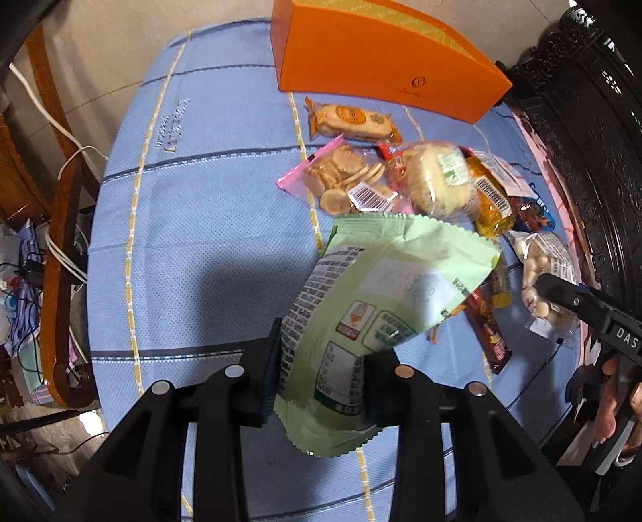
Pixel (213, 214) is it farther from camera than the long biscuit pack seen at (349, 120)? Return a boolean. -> False
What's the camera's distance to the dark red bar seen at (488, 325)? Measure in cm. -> 19.8 cm.
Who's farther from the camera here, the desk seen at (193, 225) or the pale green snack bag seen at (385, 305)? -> The desk.
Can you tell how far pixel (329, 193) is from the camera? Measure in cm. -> 18.7 cm.
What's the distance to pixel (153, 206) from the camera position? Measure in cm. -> 17.1 cm.
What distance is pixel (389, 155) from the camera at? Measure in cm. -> 21.9 cm.
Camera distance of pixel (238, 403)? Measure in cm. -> 6.6 cm.
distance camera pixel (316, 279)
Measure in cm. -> 10.5 cm.
